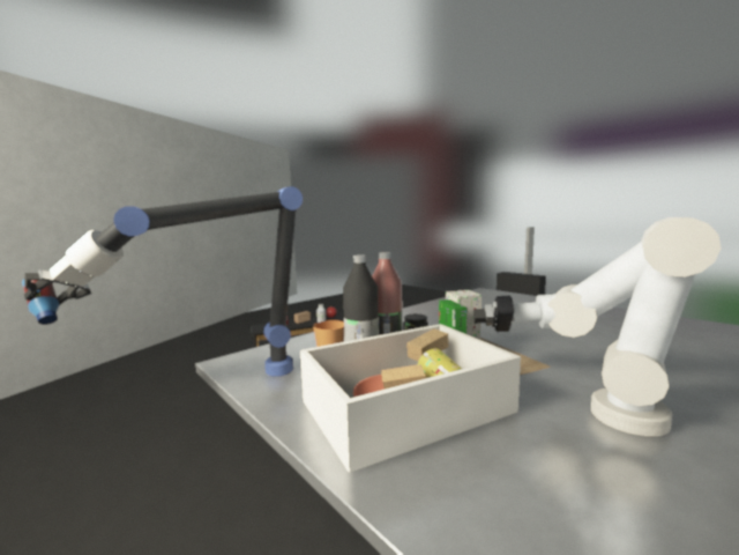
What depth does the camera see the box near (402, 376) at?
72.5 cm
What is the depth value of the bottle near (44, 305)?
69.9 cm
ok so the point at (646, 415) and the point at (641, 540), which one is further away from the camera in this shot
The point at (646, 415)
Work out how far the point at (582, 311) is from the camera's viewpoint.
76.0 cm
Of the point at (395, 376) and the point at (396, 430), which has the smaller depth?
The point at (396, 430)
What depth would a depth sensor at the camera report for the point at (654, 239)?
60.5 cm
How far does the bottle near (44, 305) sit from the box near (402, 376)?
71.6 cm
